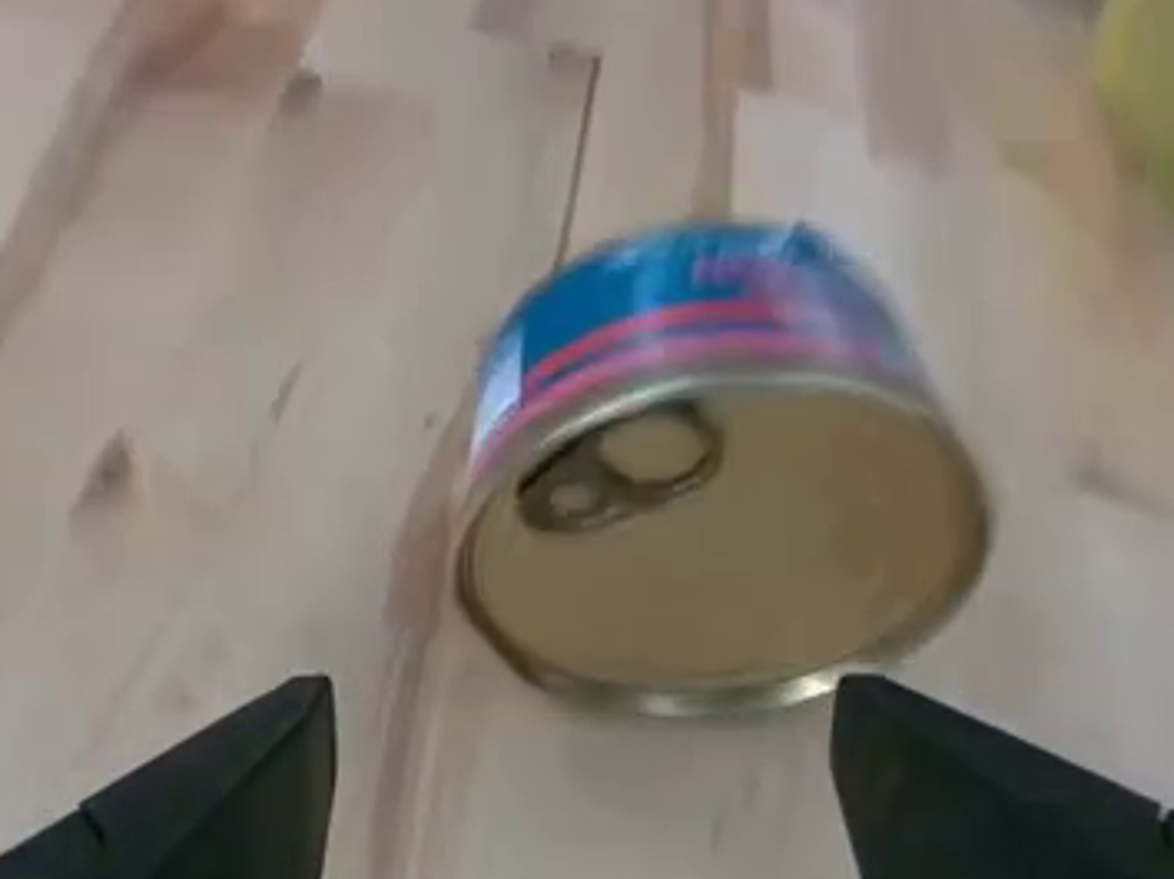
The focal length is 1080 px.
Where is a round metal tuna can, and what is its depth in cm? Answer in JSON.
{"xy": [727, 539], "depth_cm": 17.3}
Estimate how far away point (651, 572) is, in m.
0.18
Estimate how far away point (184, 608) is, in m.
0.20
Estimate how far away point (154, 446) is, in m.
0.23
